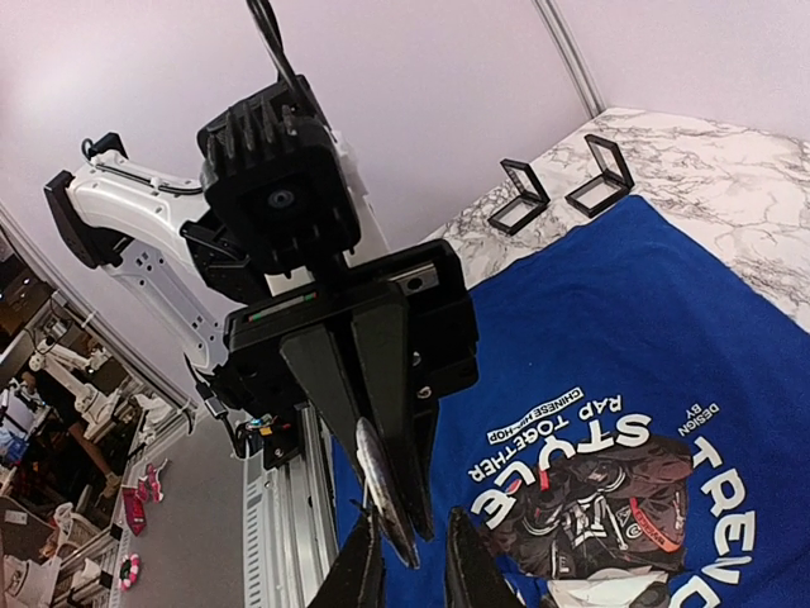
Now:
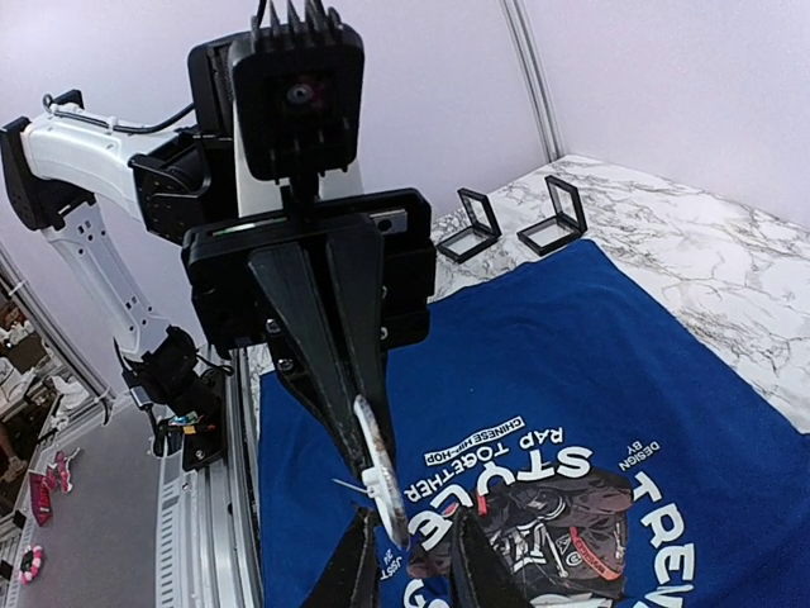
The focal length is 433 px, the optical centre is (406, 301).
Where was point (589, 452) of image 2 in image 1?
[647, 419]
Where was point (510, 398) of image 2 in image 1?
[569, 368]
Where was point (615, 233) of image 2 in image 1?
[663, 185]
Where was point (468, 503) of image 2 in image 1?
[531, 479]
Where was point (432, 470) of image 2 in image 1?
[495, 448]
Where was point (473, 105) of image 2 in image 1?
[504, 73]
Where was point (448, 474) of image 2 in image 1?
[511, 451]
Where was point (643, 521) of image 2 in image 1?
[703, 488]
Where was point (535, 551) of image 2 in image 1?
[596, 524]
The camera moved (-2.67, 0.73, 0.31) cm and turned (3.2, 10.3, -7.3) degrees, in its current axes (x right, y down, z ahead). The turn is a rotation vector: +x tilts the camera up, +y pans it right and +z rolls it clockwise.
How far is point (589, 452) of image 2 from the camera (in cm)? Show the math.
In image 1: (647, 419)
Lens distortion: too large to triangulate
Estimated depth ≈ 30.9 cm
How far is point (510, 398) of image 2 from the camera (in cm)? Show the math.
In image 1: (569, 368)
Lens distortion: too large to triangulate
Estimated depth ≈ 38.5 cm
